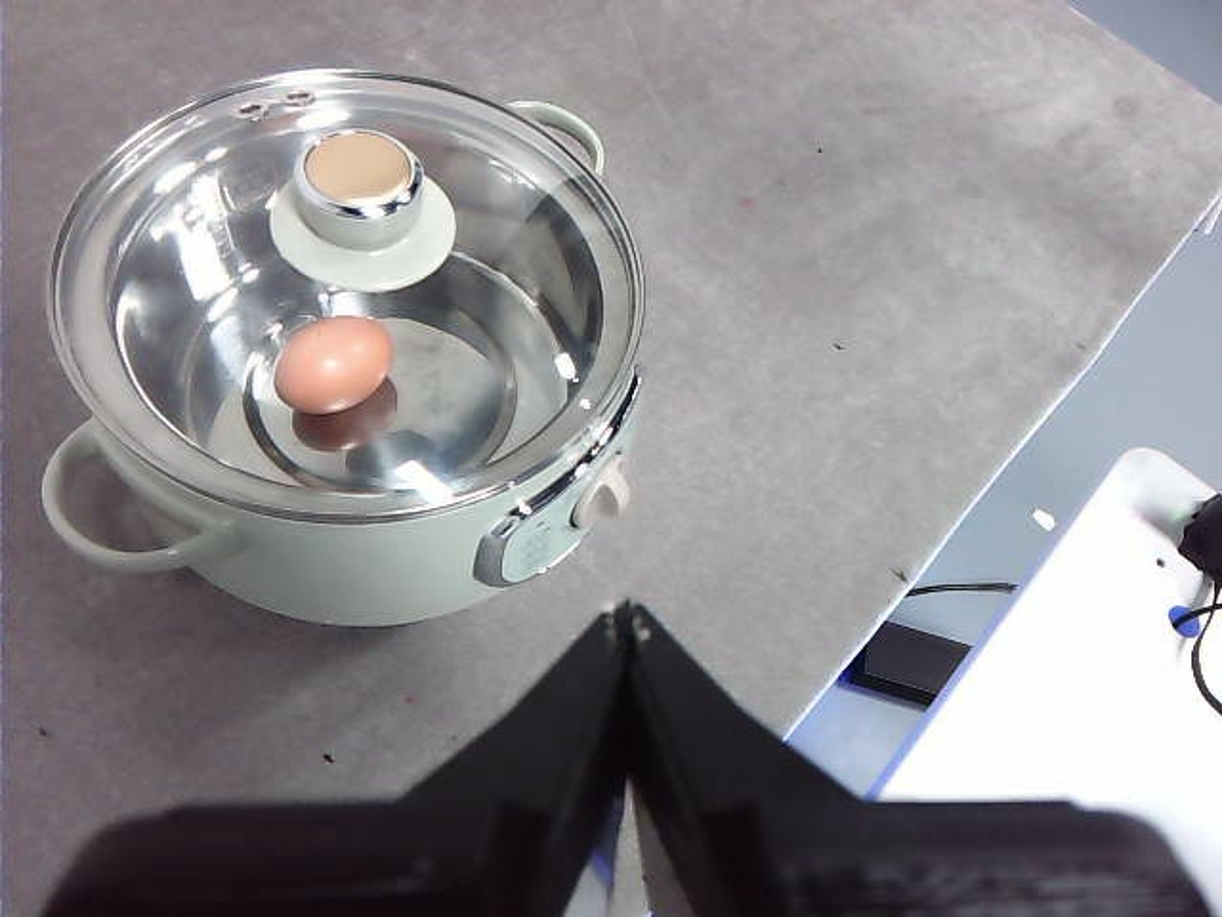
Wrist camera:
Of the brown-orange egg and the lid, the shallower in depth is the brown-orange egg.
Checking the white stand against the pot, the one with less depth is the pot.
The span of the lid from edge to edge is 24.3 cm.
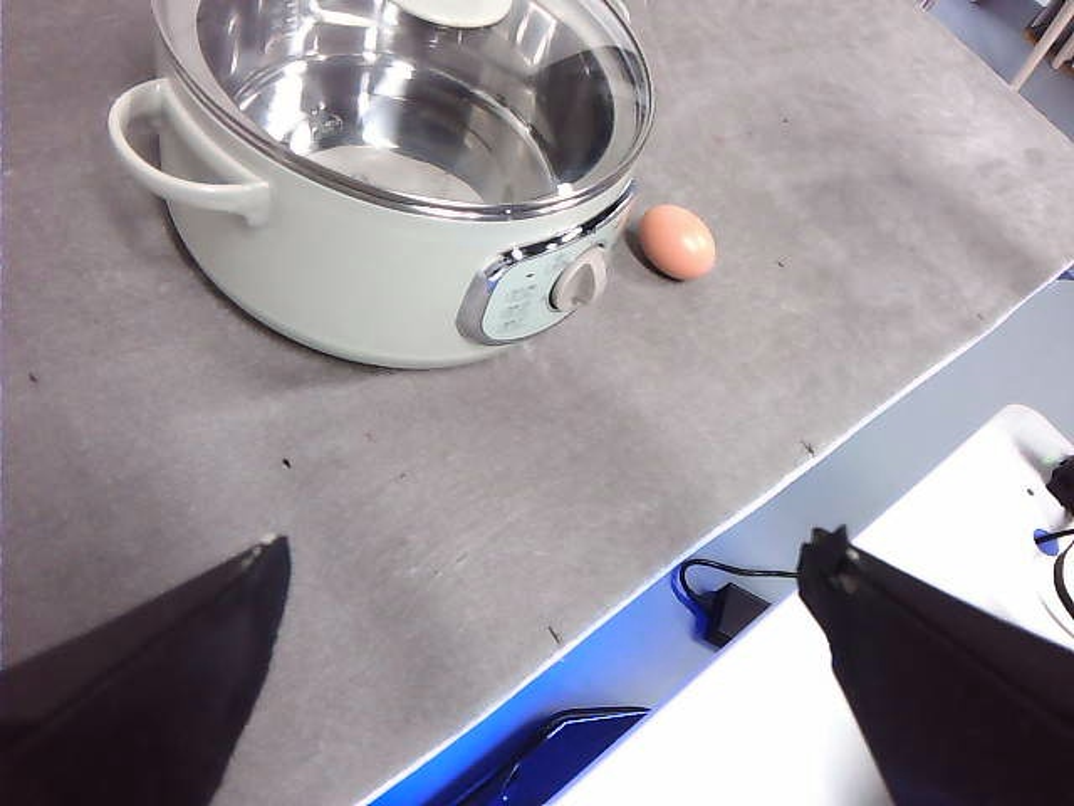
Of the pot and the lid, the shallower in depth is the pot.
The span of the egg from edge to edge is 6.3 cm.
